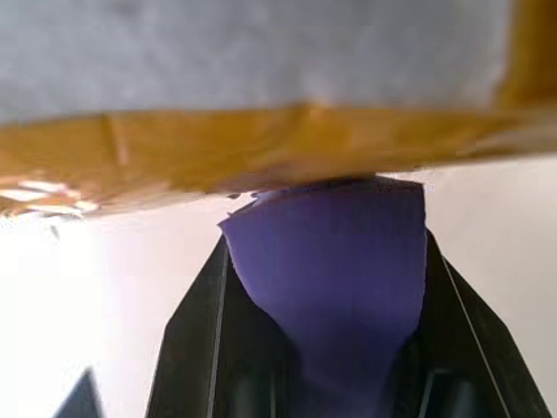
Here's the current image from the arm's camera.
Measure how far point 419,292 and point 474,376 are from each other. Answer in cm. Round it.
1cm
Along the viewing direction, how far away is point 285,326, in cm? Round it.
7cm
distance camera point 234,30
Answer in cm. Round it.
6cm
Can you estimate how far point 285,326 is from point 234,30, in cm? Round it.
4cm
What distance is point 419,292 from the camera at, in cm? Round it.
7cm
